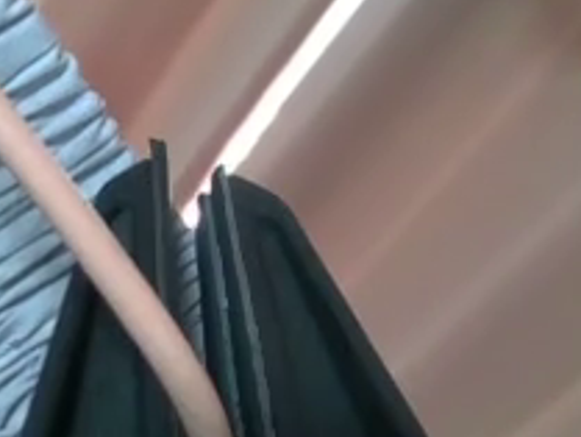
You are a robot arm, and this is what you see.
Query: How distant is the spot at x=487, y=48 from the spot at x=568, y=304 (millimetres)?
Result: ~155 mm.
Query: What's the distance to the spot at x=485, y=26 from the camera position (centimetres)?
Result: ~51.8 cm.
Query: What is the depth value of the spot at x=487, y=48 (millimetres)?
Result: ~523 mm.
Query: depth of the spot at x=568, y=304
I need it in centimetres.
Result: ~55.5 cm.
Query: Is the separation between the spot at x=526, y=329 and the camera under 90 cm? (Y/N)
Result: Y.
